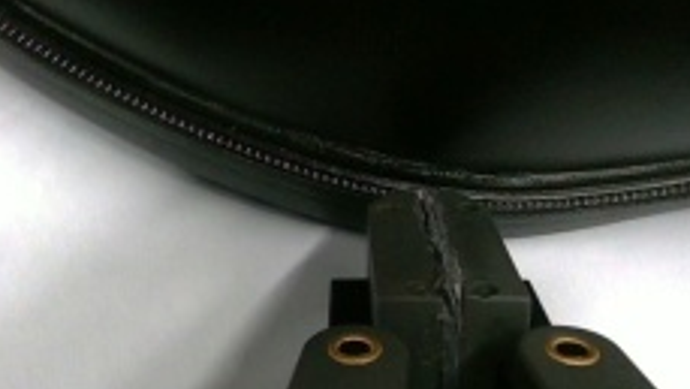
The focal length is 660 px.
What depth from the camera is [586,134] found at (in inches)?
4.15

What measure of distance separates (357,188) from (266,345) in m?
0.043

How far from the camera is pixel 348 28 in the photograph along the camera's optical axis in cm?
11.1

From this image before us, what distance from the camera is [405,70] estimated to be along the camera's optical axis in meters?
0.115

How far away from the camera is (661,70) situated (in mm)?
109

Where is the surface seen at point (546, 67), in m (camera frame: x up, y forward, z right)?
(0.022, 0.111, 0.035)

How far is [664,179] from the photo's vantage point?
10.7cm

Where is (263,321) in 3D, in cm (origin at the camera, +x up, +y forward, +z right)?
(-2.6, 13.3, -1.6)

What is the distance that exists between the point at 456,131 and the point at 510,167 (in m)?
0.013

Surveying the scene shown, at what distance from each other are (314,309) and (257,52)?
5.0 centimetres

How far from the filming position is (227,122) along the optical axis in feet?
0.339

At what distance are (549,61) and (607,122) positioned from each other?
1.5 centimetres

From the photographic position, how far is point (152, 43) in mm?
96

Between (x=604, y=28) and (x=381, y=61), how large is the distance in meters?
0.037

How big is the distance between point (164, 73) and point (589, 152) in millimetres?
68

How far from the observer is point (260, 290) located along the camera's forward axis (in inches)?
5.11

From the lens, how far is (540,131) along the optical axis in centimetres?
10.8

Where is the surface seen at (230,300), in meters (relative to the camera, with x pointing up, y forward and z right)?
(-0.022, 0.134, -0.023)
